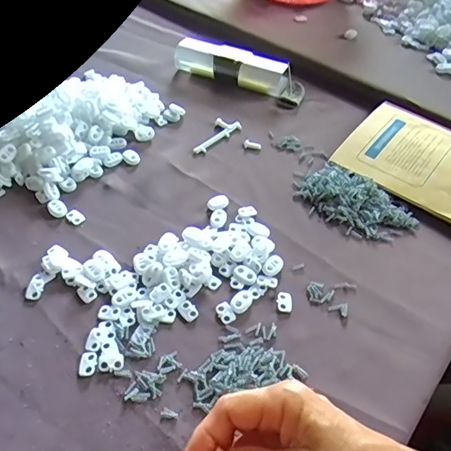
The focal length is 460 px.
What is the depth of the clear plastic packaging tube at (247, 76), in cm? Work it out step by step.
Edges: (176, 47), (304, 90)
Physical size ≈ 18.0 cm
Size in pixels = √((304 - 176)² + (90 - 47)²) = 135 px
Depth = focal length × physical size / size in pixels = 460 × 18.0 / 135 = 61.3 cm
